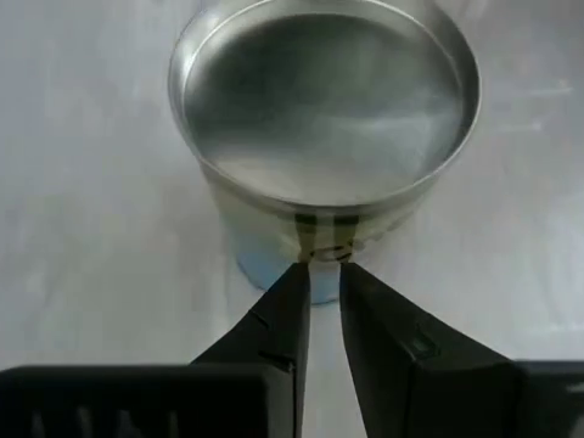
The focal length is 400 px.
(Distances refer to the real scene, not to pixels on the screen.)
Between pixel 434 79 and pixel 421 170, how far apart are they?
0.082 ft

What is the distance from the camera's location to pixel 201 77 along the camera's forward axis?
0.097 metres

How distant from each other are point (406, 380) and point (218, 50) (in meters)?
0.086

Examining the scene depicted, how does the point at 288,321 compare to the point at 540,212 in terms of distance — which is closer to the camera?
the point at 288,321

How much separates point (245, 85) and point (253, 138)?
0.050 feet

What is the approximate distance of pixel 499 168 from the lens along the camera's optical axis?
0.193 meters

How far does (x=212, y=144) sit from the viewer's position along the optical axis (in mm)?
91

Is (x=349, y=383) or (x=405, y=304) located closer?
(x=405, y=304)

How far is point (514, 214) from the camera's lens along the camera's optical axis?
18.2 cm

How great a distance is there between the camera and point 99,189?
0.627ft

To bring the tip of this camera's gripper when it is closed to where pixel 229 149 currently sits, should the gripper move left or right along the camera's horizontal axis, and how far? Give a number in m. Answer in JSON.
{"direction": "left", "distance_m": 0.026}

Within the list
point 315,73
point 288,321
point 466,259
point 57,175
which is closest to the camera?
point 288,321

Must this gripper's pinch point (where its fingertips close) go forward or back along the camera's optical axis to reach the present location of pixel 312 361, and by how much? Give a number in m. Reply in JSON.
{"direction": "forward", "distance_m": 0.047}

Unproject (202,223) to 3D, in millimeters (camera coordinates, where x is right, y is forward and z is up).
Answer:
(-41, 182, -2)

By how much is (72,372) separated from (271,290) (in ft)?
0.174

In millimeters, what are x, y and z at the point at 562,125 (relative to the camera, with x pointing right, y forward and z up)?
(140, 203, 48)

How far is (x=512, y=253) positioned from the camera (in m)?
0.174

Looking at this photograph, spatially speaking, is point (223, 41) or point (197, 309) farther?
point (197, 309)

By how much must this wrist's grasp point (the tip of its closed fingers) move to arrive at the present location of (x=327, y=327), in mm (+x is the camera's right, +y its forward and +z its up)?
(3, 52, -25)

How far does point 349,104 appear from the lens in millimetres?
95

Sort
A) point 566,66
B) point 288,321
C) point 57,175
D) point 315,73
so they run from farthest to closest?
point 566,66 > point 57,175 > point 315,73 > point 288,321

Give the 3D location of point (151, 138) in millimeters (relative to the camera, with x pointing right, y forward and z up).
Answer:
(-72, 204, 41)

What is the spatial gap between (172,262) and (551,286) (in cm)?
16.3

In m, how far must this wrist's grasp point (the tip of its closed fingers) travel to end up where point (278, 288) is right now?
0.026

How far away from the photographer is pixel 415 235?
0.585ft

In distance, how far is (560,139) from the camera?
199mm

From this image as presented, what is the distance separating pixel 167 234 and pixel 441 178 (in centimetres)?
13.1
